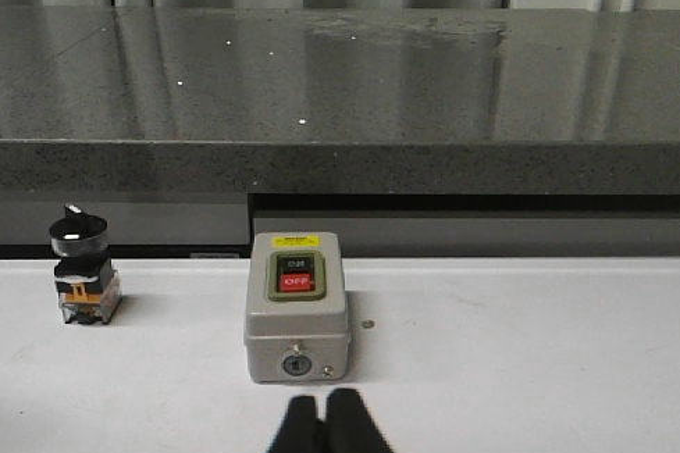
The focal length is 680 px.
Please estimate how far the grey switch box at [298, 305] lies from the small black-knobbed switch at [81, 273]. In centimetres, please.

14.4 centimetres

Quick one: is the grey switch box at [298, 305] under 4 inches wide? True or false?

True

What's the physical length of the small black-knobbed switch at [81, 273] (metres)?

0.078 metres

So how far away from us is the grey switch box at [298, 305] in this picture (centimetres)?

38.2 centimetres

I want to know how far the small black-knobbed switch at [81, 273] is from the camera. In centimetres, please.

42.7 centimetres

